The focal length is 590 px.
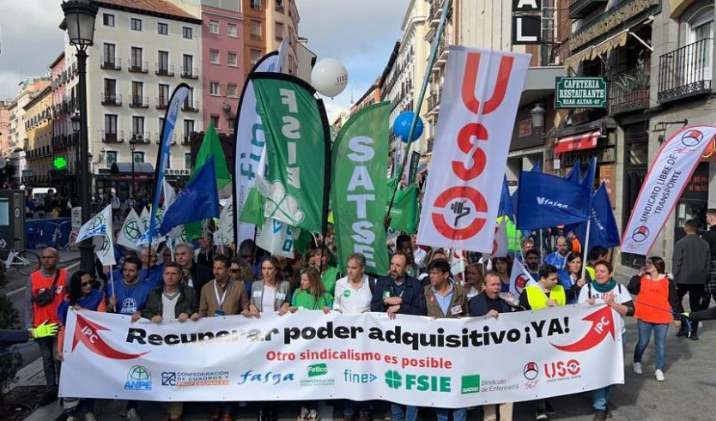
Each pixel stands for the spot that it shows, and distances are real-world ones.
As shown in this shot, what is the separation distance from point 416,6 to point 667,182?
177ft

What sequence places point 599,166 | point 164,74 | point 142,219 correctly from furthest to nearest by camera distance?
1. point 164,74
2. point 599,166
3. point 142,219

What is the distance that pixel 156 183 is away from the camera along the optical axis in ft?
26.1

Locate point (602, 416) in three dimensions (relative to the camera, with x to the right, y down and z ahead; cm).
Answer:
(239, 201, 581)

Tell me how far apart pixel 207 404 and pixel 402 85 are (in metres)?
62.6

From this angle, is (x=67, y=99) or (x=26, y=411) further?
(x=67, y=99)

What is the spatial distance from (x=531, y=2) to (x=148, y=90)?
43446mm

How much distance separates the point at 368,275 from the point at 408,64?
190 feet

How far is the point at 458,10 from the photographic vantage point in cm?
3733

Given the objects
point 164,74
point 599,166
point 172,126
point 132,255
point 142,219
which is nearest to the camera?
point 132,255

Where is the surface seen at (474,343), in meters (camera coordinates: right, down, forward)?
(1.08, 1.24, 5.53)

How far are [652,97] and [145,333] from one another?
44.6 ft

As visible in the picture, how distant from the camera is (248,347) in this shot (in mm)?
5713

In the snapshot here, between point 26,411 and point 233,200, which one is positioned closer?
point 26,411

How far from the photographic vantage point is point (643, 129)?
50.2ft

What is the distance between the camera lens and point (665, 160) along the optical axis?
6.92m

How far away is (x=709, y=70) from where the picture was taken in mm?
13050

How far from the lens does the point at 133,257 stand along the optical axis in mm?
6345

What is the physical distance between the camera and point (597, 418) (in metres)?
5.82

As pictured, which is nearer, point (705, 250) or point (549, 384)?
point (549, 384)

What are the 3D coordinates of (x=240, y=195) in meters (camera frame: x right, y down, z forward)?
(-1.48, -0.20, 7.48)

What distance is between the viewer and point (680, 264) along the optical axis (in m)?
9.09

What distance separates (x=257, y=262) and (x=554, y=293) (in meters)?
4.07
